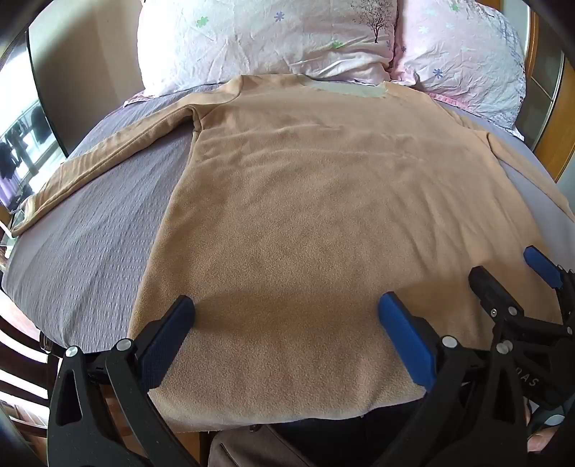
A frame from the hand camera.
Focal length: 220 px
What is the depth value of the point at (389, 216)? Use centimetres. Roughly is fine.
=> Approx. 14 centimetres.
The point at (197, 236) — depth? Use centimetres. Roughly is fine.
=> Approx. 13 centimetres.
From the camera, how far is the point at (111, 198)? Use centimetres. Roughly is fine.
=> Approx. 17 centimetres.
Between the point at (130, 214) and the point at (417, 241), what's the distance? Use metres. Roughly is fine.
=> Approx. 0.22 metres.
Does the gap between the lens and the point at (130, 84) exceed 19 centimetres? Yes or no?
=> Yes.
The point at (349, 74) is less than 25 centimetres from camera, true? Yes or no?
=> No.
